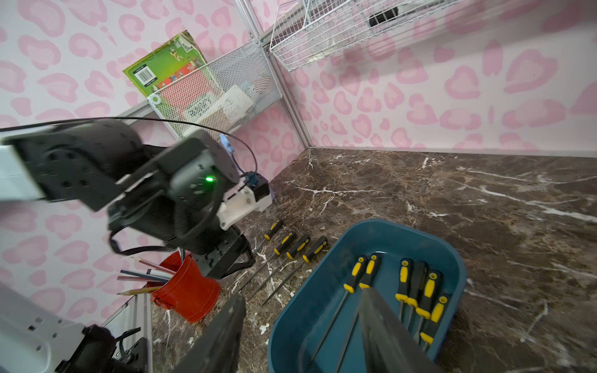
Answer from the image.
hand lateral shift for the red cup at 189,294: Left: 8.8 in
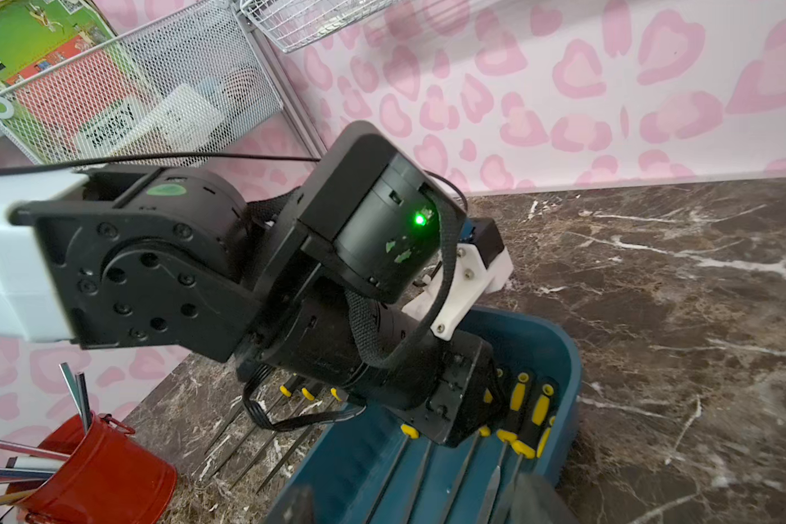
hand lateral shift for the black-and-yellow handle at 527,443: Right: 3.4 in
